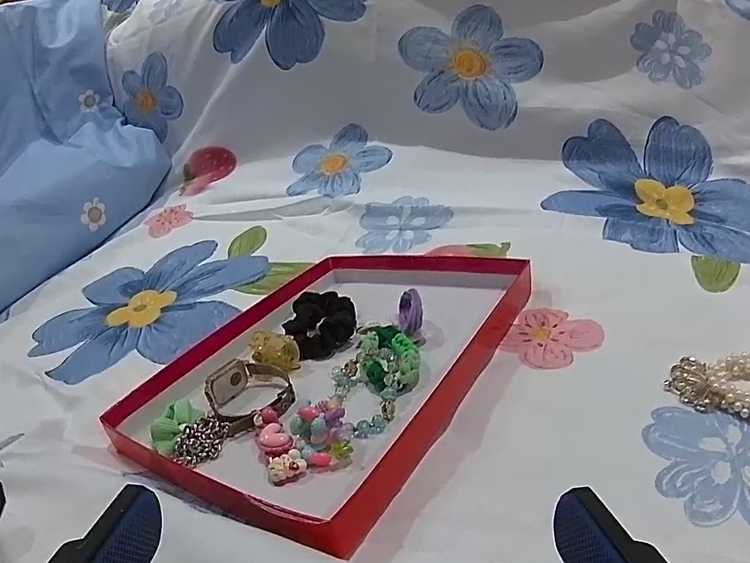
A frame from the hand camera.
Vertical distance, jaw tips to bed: 9 cm.
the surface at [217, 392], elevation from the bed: 0 cm.
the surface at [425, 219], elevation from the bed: 0 cm.
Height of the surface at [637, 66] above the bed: 16 cm.
